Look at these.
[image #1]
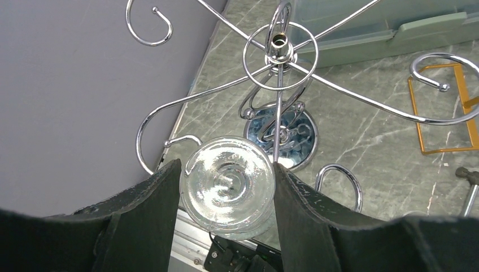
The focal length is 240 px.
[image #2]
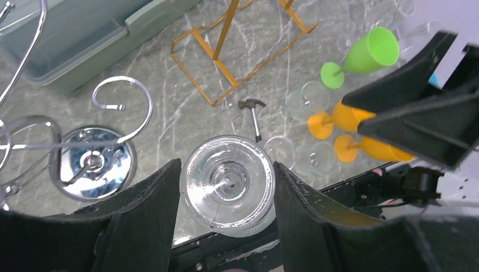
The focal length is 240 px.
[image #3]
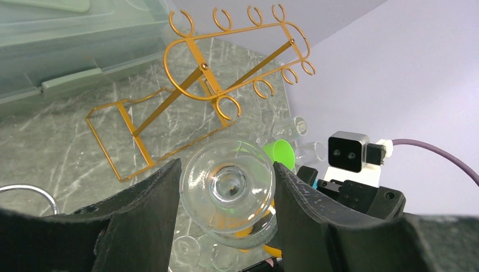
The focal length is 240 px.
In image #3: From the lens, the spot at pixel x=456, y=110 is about 24.7 in away.
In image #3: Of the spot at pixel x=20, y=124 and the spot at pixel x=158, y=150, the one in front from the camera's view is the spot at pixel x=20, y=124.
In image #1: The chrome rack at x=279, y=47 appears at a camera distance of 6.5 in.
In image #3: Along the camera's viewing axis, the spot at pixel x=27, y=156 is 16.7 in out.
